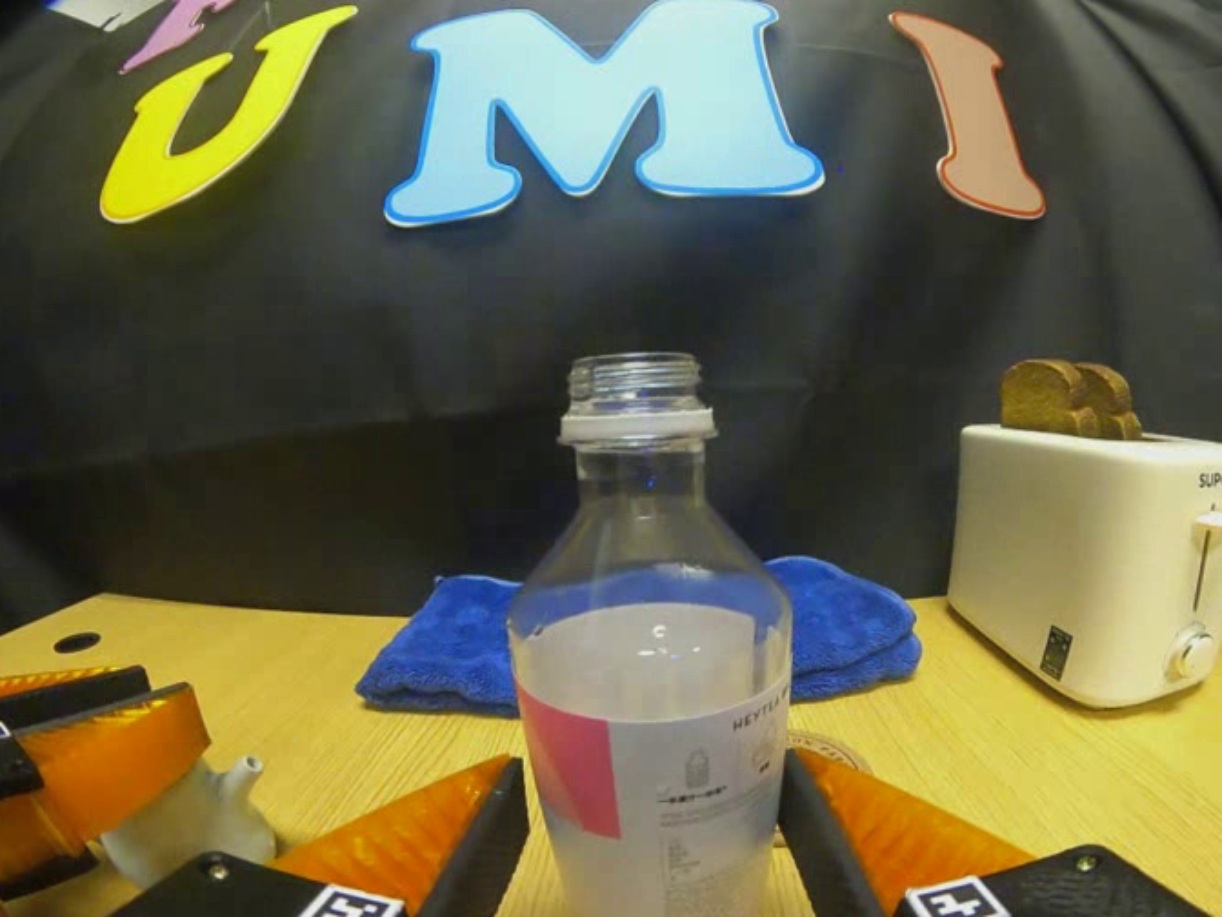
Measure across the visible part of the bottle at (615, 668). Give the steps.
Physical size ≈ 5.4 cm
Edge pixels: (513, 668), (790, 668)
Size in pixels = 790 − 513 = 277 px
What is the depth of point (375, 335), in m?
0.40
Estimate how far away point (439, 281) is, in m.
0.40
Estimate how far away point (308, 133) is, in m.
0.36
